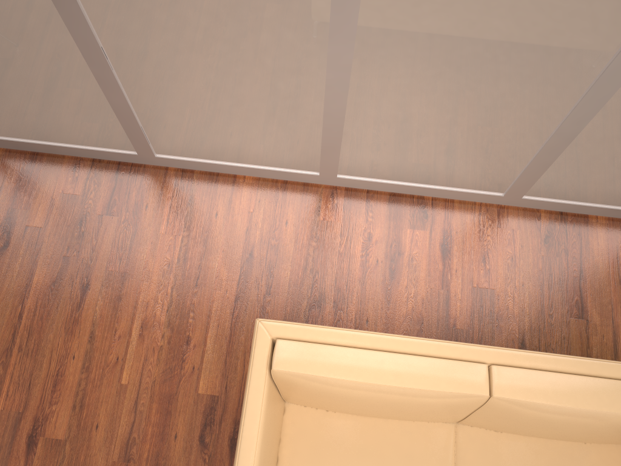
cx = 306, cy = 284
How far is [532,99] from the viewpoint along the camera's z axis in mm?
2167

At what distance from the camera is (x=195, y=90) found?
238 cm

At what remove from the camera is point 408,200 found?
3062 mm

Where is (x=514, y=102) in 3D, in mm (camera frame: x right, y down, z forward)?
(853, -749, 2195)

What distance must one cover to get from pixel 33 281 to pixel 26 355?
0.40 metres

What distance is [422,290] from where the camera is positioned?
114 inches

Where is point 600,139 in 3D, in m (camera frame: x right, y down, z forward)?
(1.30, -0.64, 2.36)

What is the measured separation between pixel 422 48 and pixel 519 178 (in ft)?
3.49

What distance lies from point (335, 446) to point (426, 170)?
147cm

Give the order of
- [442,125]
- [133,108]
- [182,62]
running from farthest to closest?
1. [133,108]
2. [442,125]
3. [182,62]

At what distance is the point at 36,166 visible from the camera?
310 cm

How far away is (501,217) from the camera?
3038mm

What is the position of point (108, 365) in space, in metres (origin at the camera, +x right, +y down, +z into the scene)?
(-1.03, 0.42, 2.77)

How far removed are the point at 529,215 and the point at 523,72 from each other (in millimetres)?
1184

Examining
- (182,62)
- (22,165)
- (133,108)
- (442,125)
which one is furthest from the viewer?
(22,165)

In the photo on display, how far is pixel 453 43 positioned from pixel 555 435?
1565mm

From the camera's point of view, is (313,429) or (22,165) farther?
(22,165)

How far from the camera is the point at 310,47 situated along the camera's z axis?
6.69 feet

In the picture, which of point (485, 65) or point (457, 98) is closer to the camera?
point (485, 65)

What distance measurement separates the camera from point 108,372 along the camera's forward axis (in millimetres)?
2762

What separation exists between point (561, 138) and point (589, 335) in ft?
3.60

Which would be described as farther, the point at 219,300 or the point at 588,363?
the point at 219,300

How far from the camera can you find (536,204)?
299 cm
